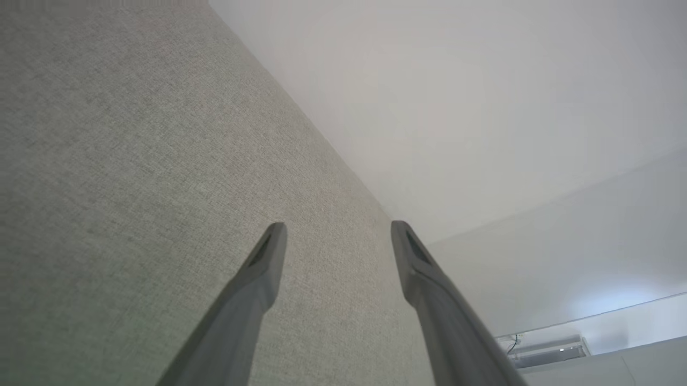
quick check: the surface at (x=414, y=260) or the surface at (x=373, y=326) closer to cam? That's the surface at (x=414, y=260).
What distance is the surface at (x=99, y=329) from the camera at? Looks like 11.0 centimetres.
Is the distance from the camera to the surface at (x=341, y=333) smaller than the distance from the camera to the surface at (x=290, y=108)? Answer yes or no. yes
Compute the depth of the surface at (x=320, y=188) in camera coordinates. That's 29.2 centimetres.
